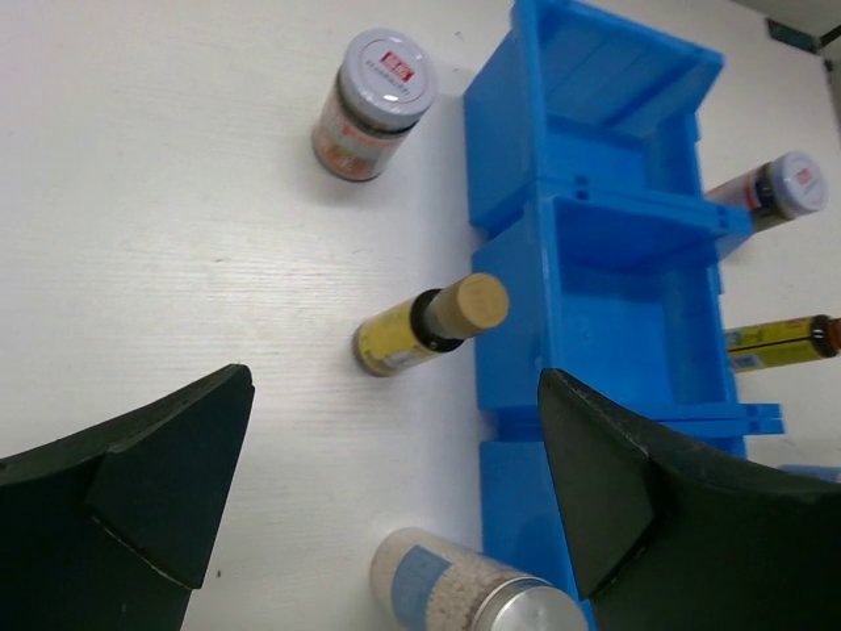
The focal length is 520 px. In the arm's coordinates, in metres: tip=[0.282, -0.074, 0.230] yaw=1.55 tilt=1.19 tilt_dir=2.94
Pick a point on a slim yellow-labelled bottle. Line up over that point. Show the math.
Slim yellow-labelled bottle: pixel (425, 327)
Going straight down, the gripper lands at: (269, 425)
Gap right in the picture ≈ 0.059 m
Gap up in the picture ≈ 0.046 m
Picture right, in the arm's axes = (cos(yaw), sin(yaw)) = (cos(1.55), sin(1.55)) = (0.021, 1.000)
Picture up, in the arm's axes = (-sin(yaw), cos(yaw)) = (-1.000, 0.021)
Move = gap right × picture right + gap up × picture up = 0.059 × (0.021, 1.000) + 0.046 × (-1.000, 0.021) = (-0.045, 0.060) m
Goal = tip + move = (0.282, -0.074) + (-0.045, 0.060) = (0.237, -0.014) m
Distance to move = √((-0.045)² + 0.060²) = 0.075 m
Already lined up (within 0.02 m)? 0.075 ≥ 0.02, so no
